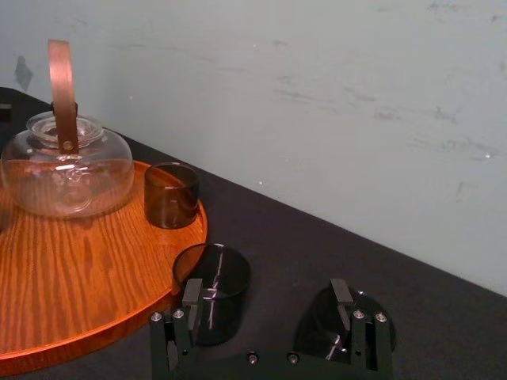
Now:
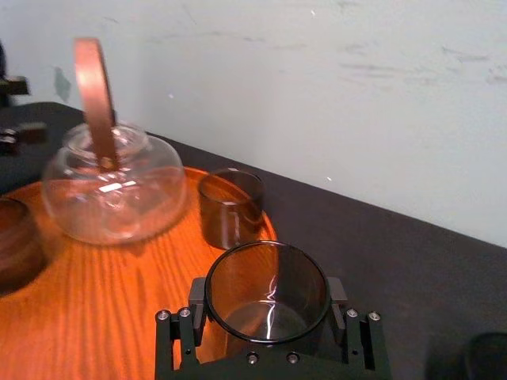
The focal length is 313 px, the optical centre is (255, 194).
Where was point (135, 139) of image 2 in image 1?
[92, 130]
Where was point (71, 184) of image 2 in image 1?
[30, 161]
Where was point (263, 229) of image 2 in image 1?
[197, 215]
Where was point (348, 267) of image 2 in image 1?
[263, 249]
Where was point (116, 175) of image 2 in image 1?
[74, 157]
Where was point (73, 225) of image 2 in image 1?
[28, 197]
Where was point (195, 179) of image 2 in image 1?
[142, 171]
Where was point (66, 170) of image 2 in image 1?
[26, 149]
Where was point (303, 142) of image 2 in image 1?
[241, 150]
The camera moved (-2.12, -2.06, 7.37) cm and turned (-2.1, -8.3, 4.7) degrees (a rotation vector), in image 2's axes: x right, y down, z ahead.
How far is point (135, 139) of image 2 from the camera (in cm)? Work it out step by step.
In image 1: (92, 130)
Lens distortion: small
Corrected for the turn = (92, 130) rotated by (2.1, 8.3, -4.7) degrees = (140, 133)
Parallax in y = 133 - 139 = -6 px, too small to triangulate
Depth by eye ~ 32.0 cm
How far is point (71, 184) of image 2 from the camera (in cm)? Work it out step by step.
In image 1: (30, 161)
Lens distortion: small
Corrected for the turn = (30, 161) rotated by (2.1, 8.3, -4.7) degrees = (90, 168)
Parallax in x = 90 - 71 = 19 px
Pixels from centre = 90 - 255 = -165 px
Depth = (focal length * move right - pixels from centre * move ahead) / parallax = (313 * (-2.12) - (-165) * 7.37) / 19 = (-663.56 - (-1216.05)) / 19 = 552.49 / 19 = 29.1 cm
